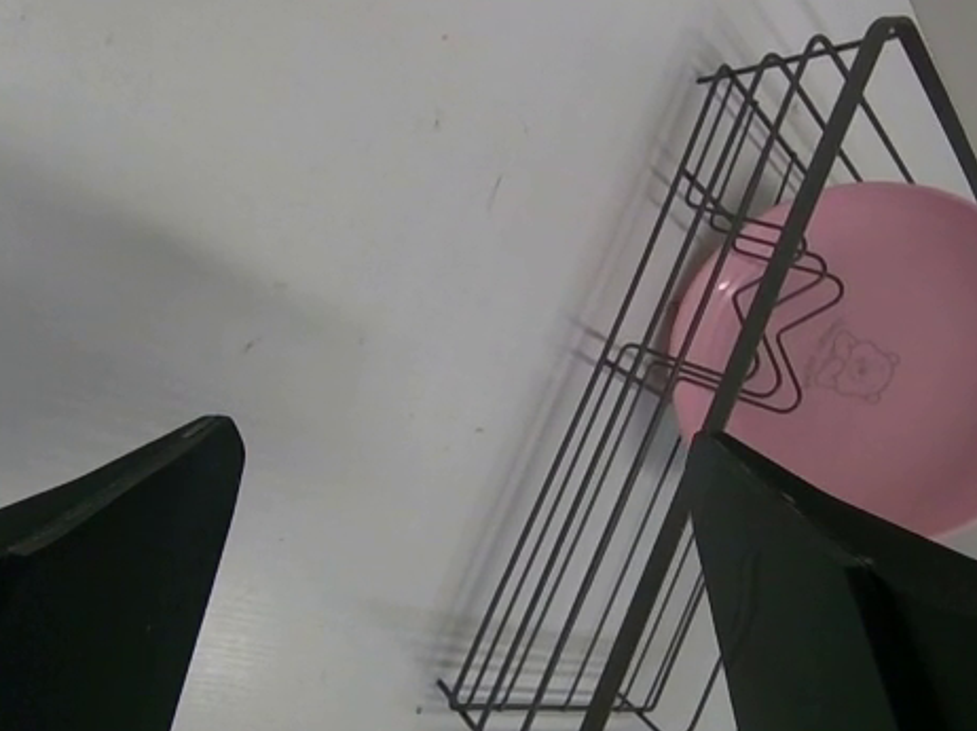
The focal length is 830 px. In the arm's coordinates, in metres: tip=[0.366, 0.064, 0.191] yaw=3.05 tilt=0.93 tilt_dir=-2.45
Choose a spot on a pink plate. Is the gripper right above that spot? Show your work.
Pink plate: pixel (937, 372)
Spot straight below the gripper: (112, 289)
Error right in the image: about 0.382 m
Error up in the image: about -0.080 m
Image right, in the arm's axes = (cos(yaw), sin(yaw)) = (cos(3.05), sin(3.05)) = (-0.996, 0.091)
Image up, in the arm's axes = (-sin(yaw), cos(yaw)) = (-0.091, -0.996)
Move = error right * image right + error up * image up = 0.382 * (-0.996, 0.091) + (-0.080) * (-0.091, -0.996) = (-0.373, 0.114) m
Goal = tip + move = (0.366, 0.064) + (-0.373, 0.114) = (-0.007, 0.178) m
Length of the move = sqrt((-0.373)^2 + 0.114^2) = 0.390 m
Lined up (within 0.02 m)? 0.390 >= 0.02, so no
